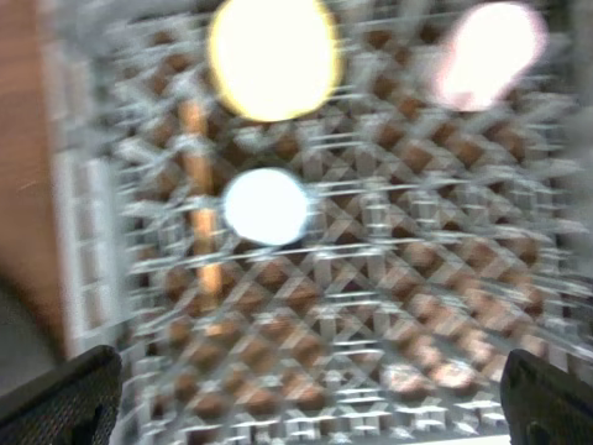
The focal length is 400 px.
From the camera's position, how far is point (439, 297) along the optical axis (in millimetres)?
417

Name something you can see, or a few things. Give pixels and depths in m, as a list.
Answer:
- bowl [272,57]: 0.348 m
- rack [412,309]: 0.418 m

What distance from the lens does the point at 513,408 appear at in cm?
8.8

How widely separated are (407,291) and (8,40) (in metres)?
0.528

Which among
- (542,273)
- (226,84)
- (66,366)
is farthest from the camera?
(542,273)

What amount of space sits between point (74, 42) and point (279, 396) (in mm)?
396

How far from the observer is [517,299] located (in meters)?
0.411

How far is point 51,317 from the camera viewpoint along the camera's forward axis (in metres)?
0.449

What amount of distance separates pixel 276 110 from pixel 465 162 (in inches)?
8.04

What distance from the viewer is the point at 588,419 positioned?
0.211 ft

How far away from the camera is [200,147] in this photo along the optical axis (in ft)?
1.376

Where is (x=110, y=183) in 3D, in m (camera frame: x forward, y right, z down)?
(0.410, -0.187, -0.039)

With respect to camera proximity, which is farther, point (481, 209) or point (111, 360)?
point (481, 209)

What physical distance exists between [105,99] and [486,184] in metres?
0.406

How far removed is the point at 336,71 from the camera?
42.0 centimetres

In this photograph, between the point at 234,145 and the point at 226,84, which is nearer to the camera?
the point at 226,84

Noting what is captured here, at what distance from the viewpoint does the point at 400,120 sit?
1.374 feet

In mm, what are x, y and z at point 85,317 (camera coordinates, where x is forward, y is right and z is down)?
(355, -184, 83)
